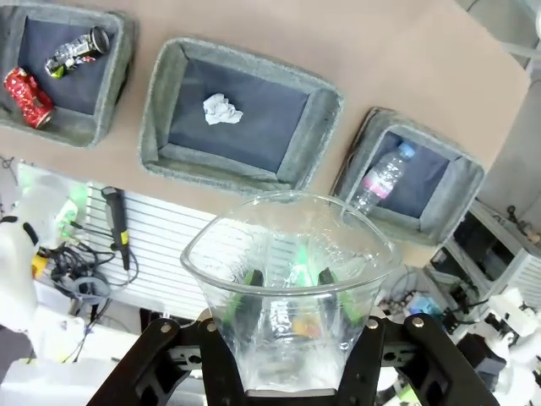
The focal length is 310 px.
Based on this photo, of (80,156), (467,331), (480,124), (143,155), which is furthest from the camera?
(467,331)

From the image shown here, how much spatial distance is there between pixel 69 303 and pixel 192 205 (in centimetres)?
70.6

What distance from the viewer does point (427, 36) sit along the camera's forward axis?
46.1 cm

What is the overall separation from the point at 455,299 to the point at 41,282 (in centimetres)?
258.2

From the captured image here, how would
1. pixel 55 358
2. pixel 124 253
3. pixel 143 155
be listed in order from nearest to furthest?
pixel 143 155, pixel 124 253, pixel 55 358

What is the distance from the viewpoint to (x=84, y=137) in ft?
1.478

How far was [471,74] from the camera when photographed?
1.651 feet

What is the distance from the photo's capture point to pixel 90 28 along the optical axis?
0.387 m

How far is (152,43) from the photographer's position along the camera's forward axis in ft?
1.407

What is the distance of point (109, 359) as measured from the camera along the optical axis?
0.875 meters

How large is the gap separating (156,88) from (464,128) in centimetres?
61.6

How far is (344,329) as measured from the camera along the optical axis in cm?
9.2

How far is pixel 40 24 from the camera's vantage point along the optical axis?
35.8 cm

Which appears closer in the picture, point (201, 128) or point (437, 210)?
point (201, 128)

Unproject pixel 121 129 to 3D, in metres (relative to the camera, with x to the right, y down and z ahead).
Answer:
(-0.277, -0.142, 0.497)

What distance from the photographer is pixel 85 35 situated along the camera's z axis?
0.366 meters

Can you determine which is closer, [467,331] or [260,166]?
[260,166]

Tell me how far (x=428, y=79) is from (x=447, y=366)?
1.901 ft

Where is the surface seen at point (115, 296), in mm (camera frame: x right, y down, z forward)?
(-526, 294, 894)

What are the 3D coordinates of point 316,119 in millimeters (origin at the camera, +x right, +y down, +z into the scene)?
(75, -154, 519)

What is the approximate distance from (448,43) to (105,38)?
623 mm

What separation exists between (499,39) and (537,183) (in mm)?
1239

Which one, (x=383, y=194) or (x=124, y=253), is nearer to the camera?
(x=383, y=194)
